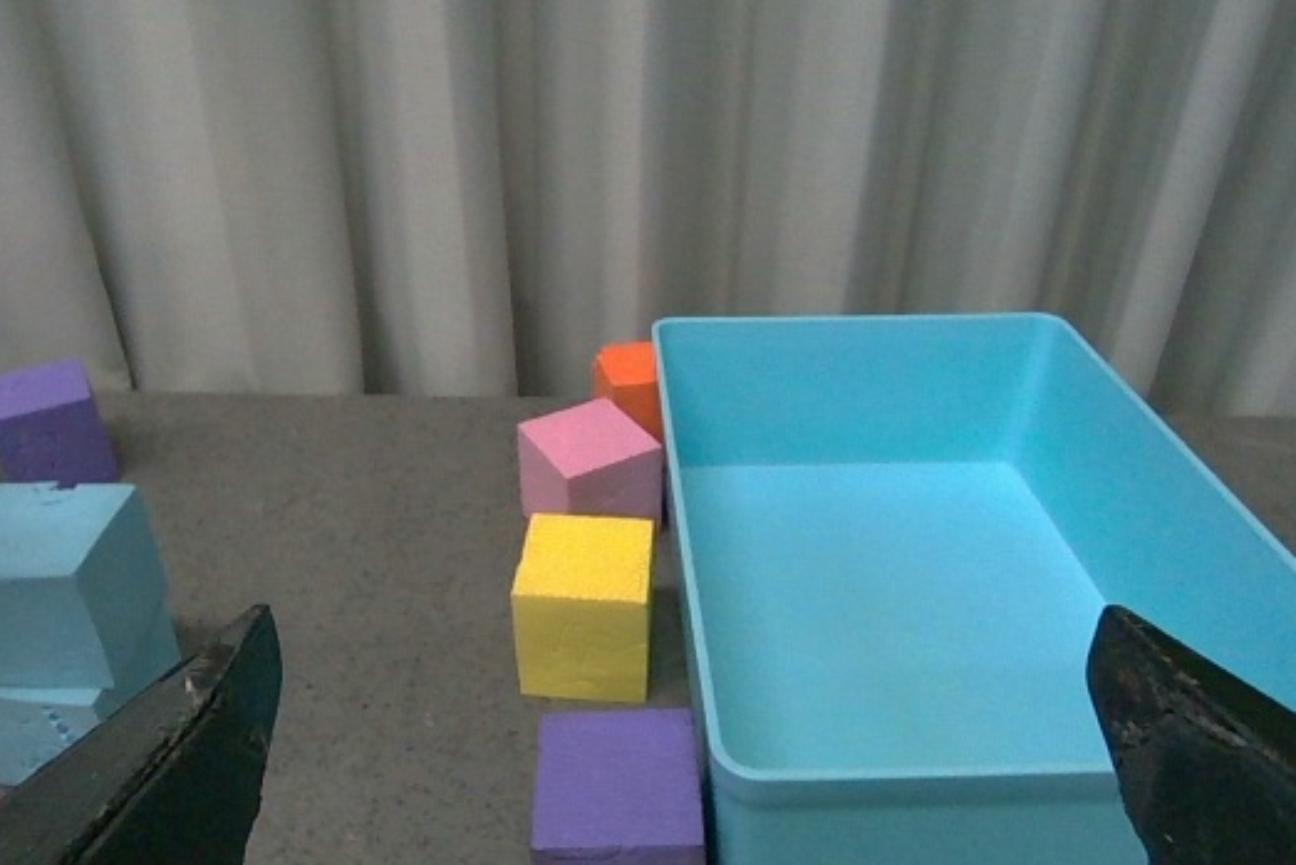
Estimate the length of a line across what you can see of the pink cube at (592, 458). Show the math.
True size ≈ 8.2 cm
Edge pixels: (517, 455), (664, 461)
Size in pixels = sqrt((664 - 517)^2 + (461 - 455)^2) = 147 px
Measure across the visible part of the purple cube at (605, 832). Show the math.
True size ≈ 5.8 cm
Edge pixels: (533, 838), (703, 825)
Size in pixels = sqrt((703 - 533)^2 + (838 - 825)^2) = 170 px
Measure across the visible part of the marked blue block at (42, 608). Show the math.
True size ≈ 8.2 cm
Edge pixels: (42, 484), (42, 687)
Size in pixels = 687 - 484 = 203 px
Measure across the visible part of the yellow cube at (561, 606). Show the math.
True size ≈ 5.9 cm
Edge pixels: (513, 604), (647, 611)
Size in pixels = sqrt((647 - 513)^2 + (611 - 604)^2) = 134 px
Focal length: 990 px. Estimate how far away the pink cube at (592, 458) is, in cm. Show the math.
Distance = focal length * true size / size in pixels = 990 * 8.2 / 147 = 55.2 cm
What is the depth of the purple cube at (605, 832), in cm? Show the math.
Distance = focal length * true size / size in pixels = 990 * 5.8 / 170 = 33.8 cm
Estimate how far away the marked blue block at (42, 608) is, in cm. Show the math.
Distance = focal length * true size / size in pixels = 990 * 8.2 / 203 = 40.0 cm
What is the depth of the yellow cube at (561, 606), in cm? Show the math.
Distance = focal length * true size / size in pixels = 990 * 5.9 / 134 = 43.6 cm
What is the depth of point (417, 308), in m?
0.690
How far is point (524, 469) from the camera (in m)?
0.563
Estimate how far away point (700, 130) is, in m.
0.656
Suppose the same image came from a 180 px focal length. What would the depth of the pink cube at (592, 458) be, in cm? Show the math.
Distance = focal length * true size / size in pixels = 180 * 8.2 / 147 = 10.0 cm
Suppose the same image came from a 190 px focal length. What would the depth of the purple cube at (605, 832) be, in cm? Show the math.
Distance = focal length * true size / size in pixels = 190 * 5.8 / 170 = 6.5 cm
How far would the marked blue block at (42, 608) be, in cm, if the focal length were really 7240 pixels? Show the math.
Distance = focal length * true size / size in pixels = 7240 * 8.2 / 203 = 292.5 cm
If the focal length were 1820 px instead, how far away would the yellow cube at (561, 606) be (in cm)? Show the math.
Distance = focal length * true size / size in pixels = 1820 * 5.9 / 134 = 80.1 cm
